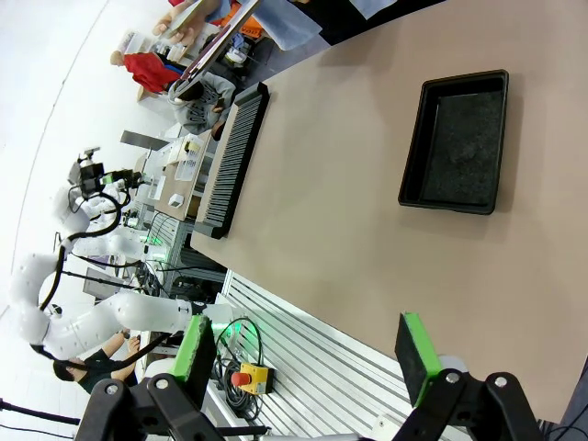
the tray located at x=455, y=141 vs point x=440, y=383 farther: the tray located at x=455, y=141
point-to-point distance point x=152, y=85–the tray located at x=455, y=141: 3804 millimeters
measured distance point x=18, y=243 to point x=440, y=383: 5127 millimeters
